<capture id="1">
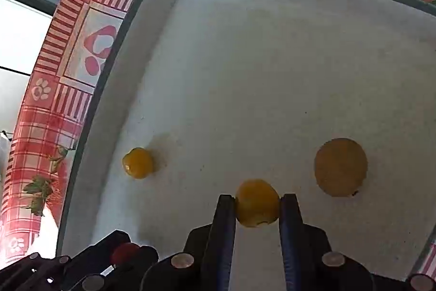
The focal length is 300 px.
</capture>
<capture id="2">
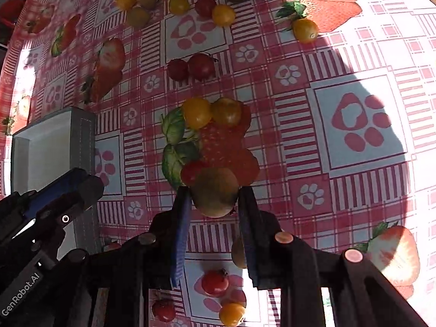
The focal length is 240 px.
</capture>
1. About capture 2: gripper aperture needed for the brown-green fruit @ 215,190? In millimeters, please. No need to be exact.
24
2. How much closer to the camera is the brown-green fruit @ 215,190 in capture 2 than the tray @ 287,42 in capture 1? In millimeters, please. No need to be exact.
51
